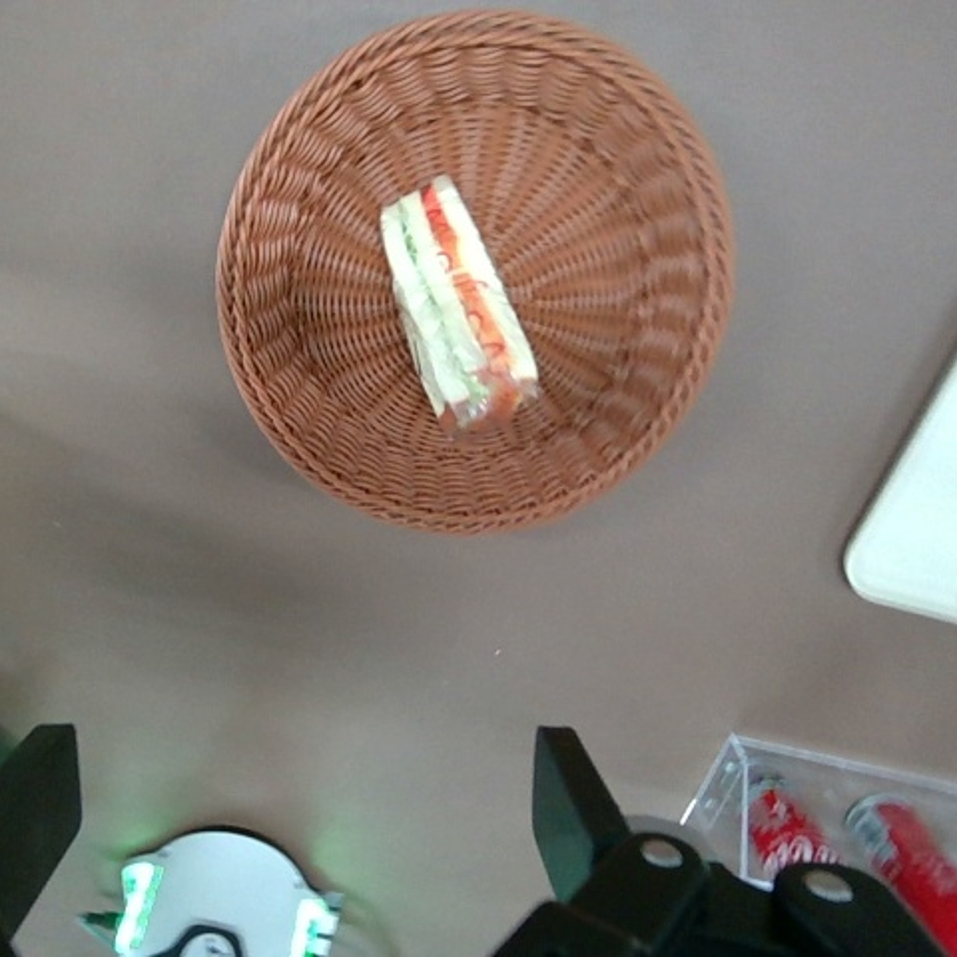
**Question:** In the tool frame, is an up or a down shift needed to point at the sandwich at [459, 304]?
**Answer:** Shift up.

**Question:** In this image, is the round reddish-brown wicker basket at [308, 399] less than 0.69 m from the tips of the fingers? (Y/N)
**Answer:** Y

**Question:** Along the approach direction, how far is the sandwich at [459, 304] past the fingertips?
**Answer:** Something like 26.3 cm.

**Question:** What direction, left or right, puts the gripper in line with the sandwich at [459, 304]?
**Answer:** Right, judging by the image.

